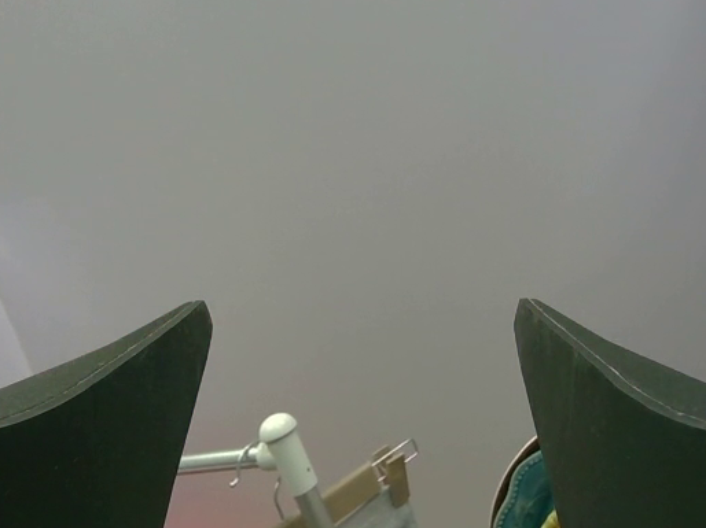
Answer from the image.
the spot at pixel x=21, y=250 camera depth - 947mm
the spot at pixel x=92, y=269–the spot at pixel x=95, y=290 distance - 35mm
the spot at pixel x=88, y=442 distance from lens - 92mm
